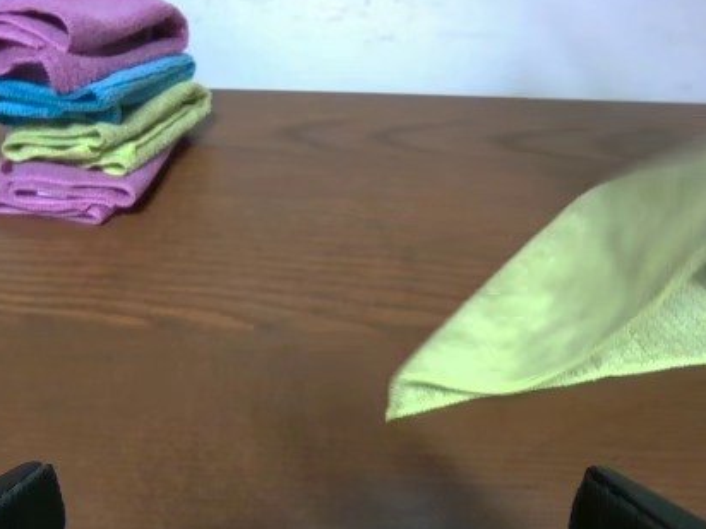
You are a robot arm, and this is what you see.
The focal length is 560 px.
The side offset from the fingertips to the cloth seen at (59, 36) works out to 167 millimetres left.
The gripper, to aim squarely at the cloth seen at (59, 36), must move in the image up.
The forward offset of the cloth seen at (59, 36) from the gripper's fingertips along the gripper's axis is 331 millimetres.
